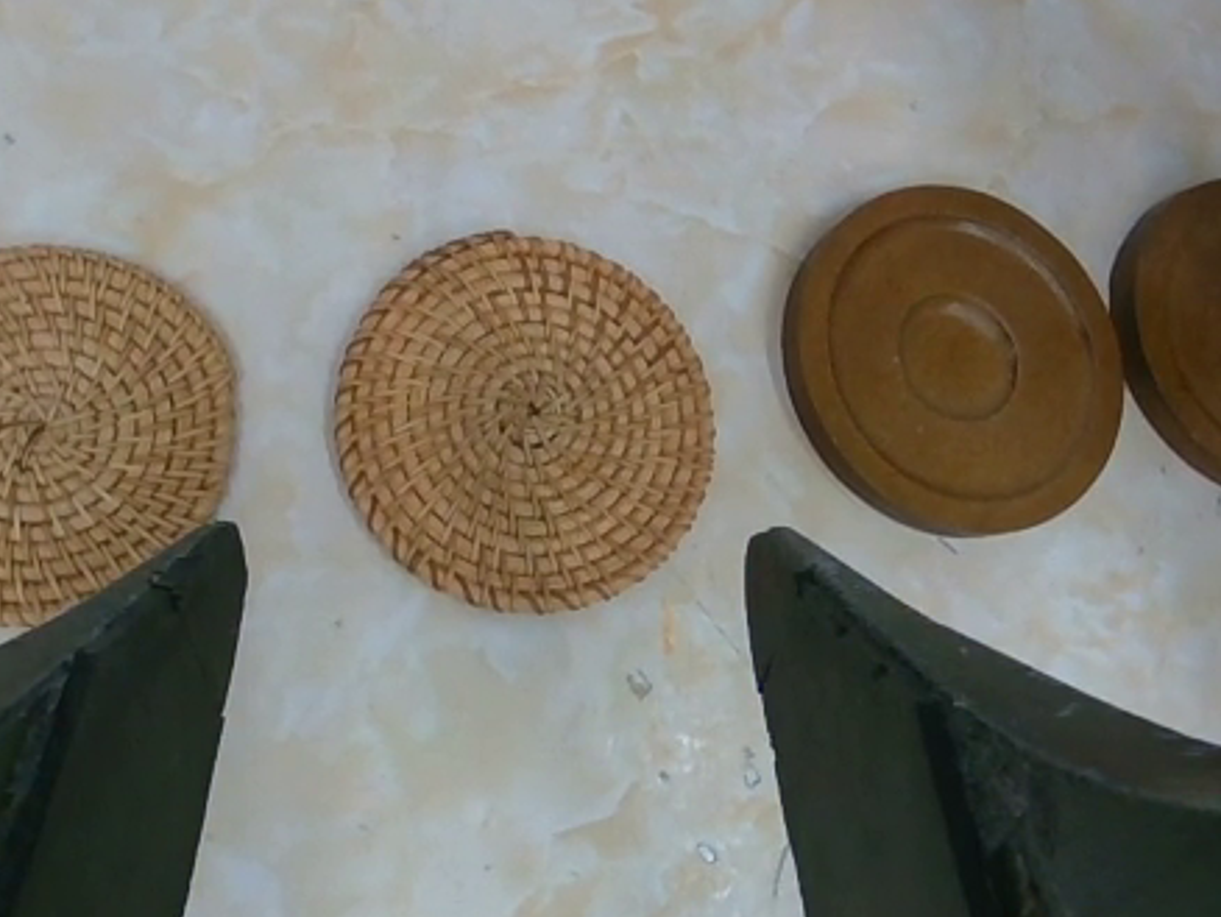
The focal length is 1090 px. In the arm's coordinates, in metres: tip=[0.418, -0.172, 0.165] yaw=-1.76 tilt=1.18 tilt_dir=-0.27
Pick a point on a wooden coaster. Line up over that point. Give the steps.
Wooden coaster: pixel (954, 374)
Going straight down, the gripper lands at: (399, 654)
Offset right in the image ≈ 0.166 m
Offset up in the image ≈ 0.085 m
Image right, in the arm's axes = (cos(yaw), sin(yaw)) = (cos(-1.76), sin(-1.76)) = (-0.188, -0.982)
Image up, in the arm's axes = (-sin(yaw), cos(yaw)) = (0.982, -0.188)
Move = offset right · image right + offset up · image up = 0.166 · (-0.188, -0.982) + 0.085 · (0.982, -0.188) = (0.052, -0.179) m
Goal = tip + move = (0.418, -0.172) + (0.052, -0.179) = (0.470, -0.351) m
Distance to move = √(0.052² + (-0.179)²) = 0.186 m
Lined up already (within 0.02 m)? 0.186 ≥ 0.02, so no
